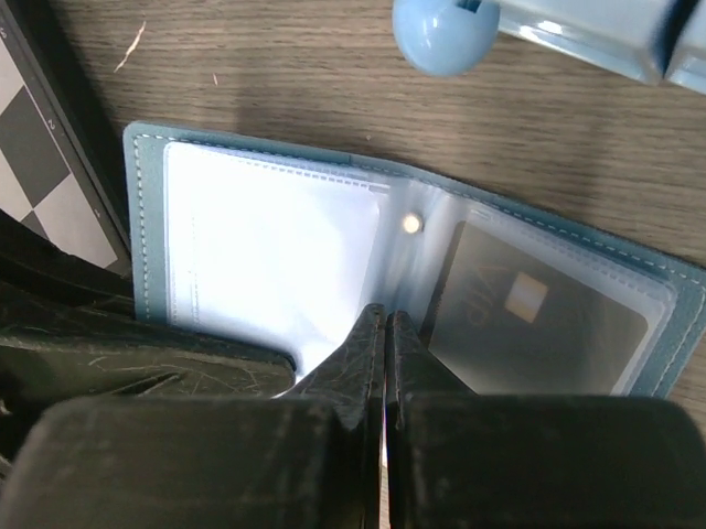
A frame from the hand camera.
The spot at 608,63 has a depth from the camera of 10.0 centimeters.
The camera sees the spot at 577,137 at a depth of 11.1 centimeters.
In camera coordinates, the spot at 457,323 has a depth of 13.7 centimeters.
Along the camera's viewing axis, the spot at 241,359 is 15.6 centimeters out.
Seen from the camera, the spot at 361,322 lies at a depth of 12.7 centimeters.
